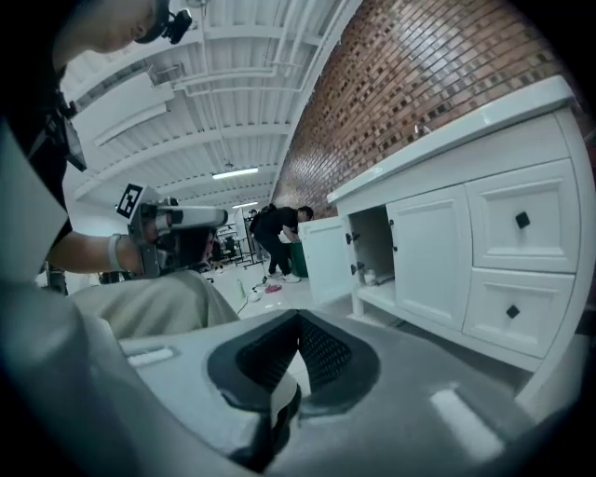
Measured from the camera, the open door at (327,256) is 0.73 meters away.
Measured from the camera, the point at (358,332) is 0.07 meters away.
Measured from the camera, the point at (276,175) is 4.31 meters away.
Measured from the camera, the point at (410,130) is 0.61 meters away.
